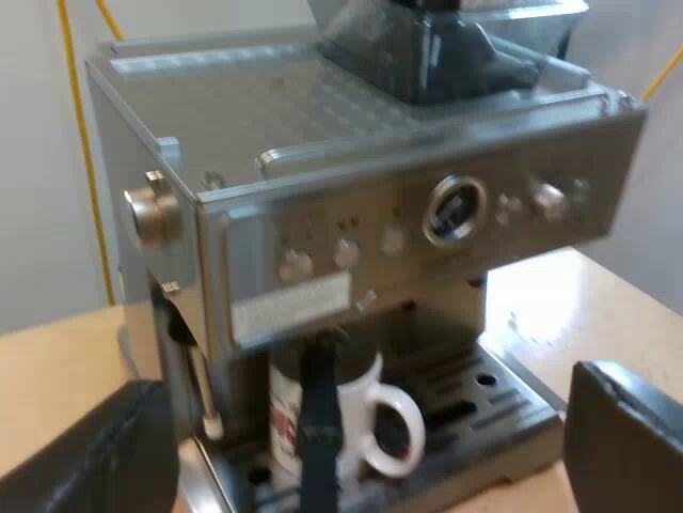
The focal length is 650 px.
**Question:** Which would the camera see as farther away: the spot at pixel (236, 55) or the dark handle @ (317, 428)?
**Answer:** the spot at pixel (236, 55)

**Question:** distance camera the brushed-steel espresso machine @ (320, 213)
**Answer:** 12.7 inches

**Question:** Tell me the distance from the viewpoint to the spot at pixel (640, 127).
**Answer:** 16.9 inches

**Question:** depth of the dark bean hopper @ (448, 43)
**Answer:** 15.2 inches

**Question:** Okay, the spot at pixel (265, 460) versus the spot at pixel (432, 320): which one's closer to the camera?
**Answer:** the spot at pixel (265, 460)

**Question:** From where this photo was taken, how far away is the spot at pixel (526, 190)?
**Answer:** 15.8 inches

